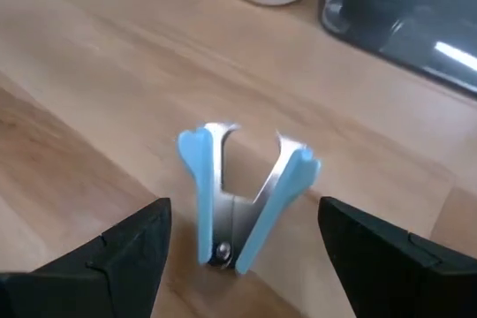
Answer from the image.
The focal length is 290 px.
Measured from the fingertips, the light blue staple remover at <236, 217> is 0.6 cm away.
